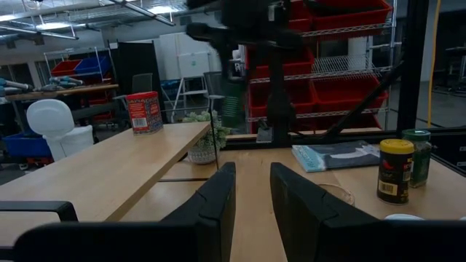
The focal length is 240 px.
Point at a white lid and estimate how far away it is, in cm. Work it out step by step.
Pixel: (49, 115)
Opposite edges: (27, 122), (71, 114)
Size in pixels = √((71 - 27)² + (122 - 114)²) = 45 px
True size ≈ 43.2 cm
Distance = focal length × true size / size in pixels = 240 × 43.2 / 45 = 230.4 cm
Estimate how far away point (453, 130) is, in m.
0.683
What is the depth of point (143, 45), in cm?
415.2
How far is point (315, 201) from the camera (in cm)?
6.9
